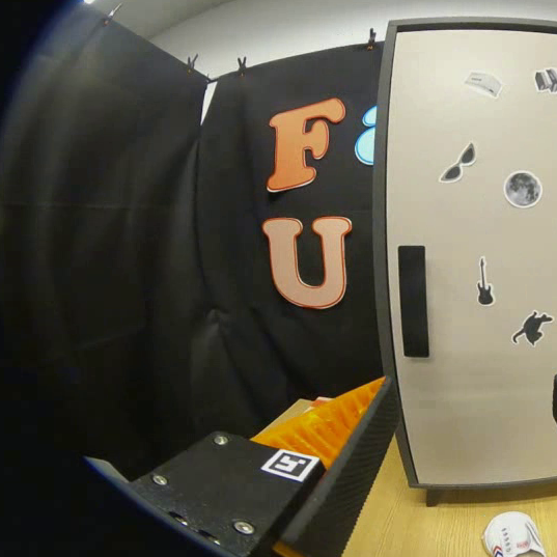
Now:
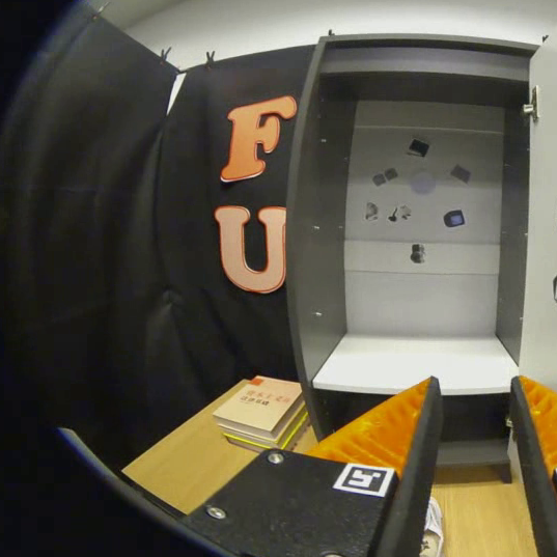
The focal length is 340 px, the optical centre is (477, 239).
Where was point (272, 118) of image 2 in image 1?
[319, 123]
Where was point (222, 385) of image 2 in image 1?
[276, 406]
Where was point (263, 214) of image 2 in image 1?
[318, 224]
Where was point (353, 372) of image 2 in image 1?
hidden
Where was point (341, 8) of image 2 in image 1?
[377, 11]
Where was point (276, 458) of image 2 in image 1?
on the gripper
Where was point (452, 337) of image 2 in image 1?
hidden
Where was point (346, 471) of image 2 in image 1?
on the gripper
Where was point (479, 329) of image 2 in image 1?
out of view
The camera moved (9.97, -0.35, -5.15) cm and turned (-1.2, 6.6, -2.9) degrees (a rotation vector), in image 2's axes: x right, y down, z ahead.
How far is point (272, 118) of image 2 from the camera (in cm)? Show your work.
In image 1: (319, 123)
Lens distortion: too large to triangulate
Estimated depth ~ 89.4 cm
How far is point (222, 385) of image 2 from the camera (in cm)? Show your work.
In image 1: (276, 406)
Lens distortion: too large to triangulate
Estimated depth ~ 85.8 cm
